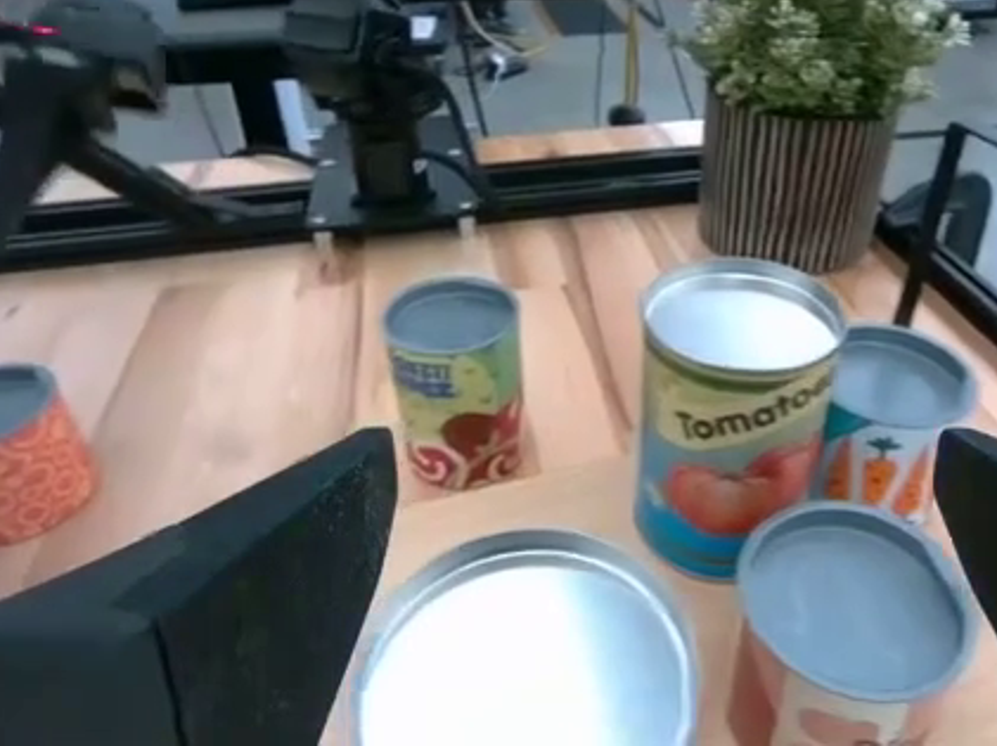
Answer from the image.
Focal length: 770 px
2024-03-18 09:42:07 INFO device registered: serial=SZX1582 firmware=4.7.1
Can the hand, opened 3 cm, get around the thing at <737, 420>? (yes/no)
no
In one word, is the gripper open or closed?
Open
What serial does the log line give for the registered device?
The serial in the log line is SZX1582.
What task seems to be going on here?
Picking up or sorting cans
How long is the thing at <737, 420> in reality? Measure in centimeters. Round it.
about 11 cm
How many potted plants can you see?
Just one
